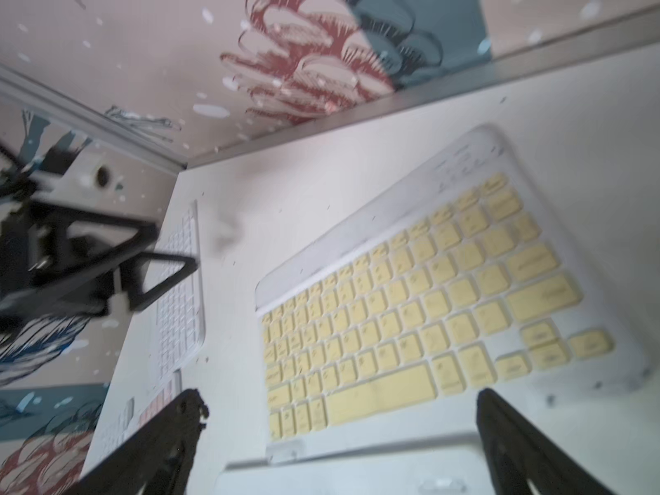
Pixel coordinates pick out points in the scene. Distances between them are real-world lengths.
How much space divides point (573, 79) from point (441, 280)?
0.432 feet

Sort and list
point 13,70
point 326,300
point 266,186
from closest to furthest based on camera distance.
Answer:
point 326,300 → point 266,186 → point 13,70

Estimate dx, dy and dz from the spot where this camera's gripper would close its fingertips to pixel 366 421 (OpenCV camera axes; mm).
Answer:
(21, 56, 86)

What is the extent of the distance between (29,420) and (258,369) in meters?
0.565

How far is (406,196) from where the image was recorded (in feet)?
0.679

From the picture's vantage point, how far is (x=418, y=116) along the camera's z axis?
22.1cm

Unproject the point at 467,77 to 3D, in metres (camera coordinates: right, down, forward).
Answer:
(0.113, -0.130, 0.224)

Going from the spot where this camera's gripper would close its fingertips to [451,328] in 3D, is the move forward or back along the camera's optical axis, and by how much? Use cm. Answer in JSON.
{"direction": "forward", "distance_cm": 6.4}

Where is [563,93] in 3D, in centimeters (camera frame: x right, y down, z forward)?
(13.6, -8.4, 15.7)

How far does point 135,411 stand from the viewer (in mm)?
421

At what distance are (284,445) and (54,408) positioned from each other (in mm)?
593

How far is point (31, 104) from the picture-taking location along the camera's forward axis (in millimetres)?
477

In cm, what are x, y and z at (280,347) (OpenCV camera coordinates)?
(-4.4, 8.3, 25.1)

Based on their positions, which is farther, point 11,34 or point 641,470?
point 11,34

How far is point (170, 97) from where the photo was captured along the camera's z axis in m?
0.414

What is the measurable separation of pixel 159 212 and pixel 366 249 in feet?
1.937

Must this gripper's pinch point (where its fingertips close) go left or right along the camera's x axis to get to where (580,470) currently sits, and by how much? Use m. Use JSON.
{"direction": "right", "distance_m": 0.052}

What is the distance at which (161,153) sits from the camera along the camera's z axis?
1.985 feet

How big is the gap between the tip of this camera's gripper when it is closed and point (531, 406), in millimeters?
102

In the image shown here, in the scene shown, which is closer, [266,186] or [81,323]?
[266,186]

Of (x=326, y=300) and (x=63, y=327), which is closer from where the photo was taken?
(x=326, y=300)

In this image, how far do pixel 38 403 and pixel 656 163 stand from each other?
33.40 inches

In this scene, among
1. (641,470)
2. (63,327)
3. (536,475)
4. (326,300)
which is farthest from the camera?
(63,327)

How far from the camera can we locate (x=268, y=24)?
0.823 ft

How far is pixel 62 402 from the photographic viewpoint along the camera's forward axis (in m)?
0.549

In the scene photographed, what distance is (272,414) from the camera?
9.43 inches

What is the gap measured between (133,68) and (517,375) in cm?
50.8
